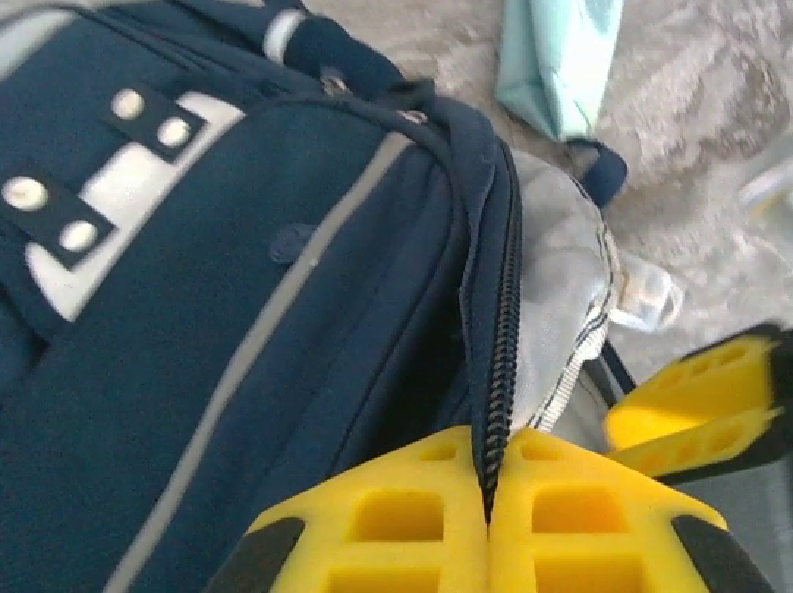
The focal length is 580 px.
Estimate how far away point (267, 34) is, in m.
0.324
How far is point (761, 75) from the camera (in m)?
0.455
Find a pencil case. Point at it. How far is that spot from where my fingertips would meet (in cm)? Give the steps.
Where the fingertips would meet: pixel (477, 454), depth ≈ 9.3 cm
Pencil case: pixel (565, 9), depth ≈ 37.0 cm
Ahead = object depth - fingertip depth = 37.0 - 9.3 = 27.7 cm
Right of the fingertips ≈ 6.2 cm
Down from the fingertips ≈ -18.4 cm
Total distance = √(ahead² + right² + down²) = √(27.7² + 6.2² + (-18.4)²) = 33.8 cm
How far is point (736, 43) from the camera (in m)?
0.466
